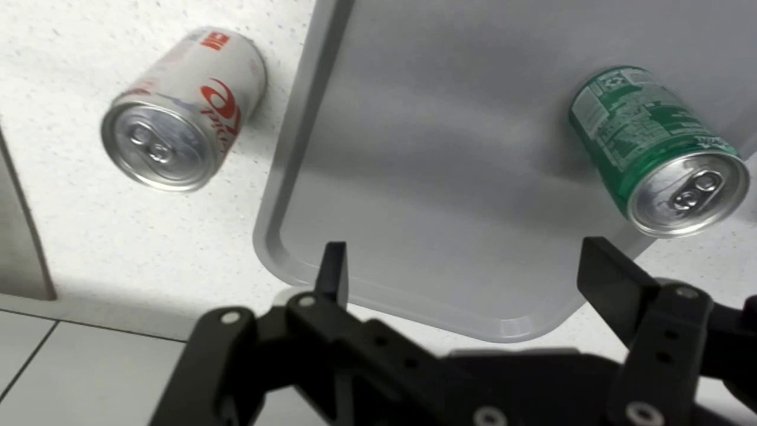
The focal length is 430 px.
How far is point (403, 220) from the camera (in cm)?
36.6
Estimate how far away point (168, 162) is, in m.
0.21
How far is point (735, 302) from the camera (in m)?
0.42
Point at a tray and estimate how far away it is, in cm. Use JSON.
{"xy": [438, 153], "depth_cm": 32.3}
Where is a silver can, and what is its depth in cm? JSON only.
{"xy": [188, 107], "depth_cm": 20.4}
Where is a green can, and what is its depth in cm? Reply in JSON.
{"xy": [651, 136], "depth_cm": 21.4}
